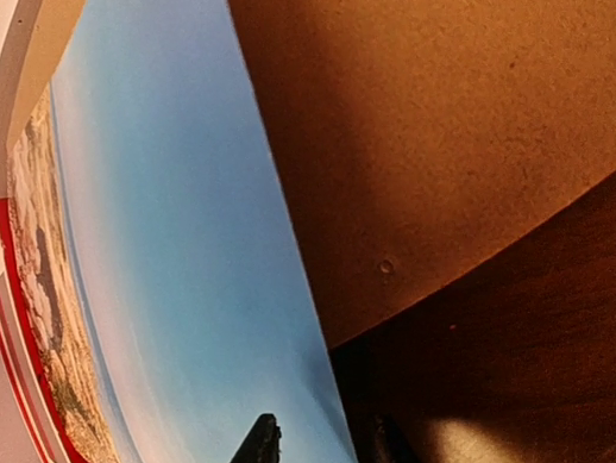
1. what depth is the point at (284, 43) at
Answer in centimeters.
9.8
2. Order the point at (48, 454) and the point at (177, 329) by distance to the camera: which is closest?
point at (177, 329)
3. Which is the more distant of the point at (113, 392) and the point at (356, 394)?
point at (113, 392)
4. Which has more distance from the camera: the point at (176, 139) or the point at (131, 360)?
point at (131, 360)
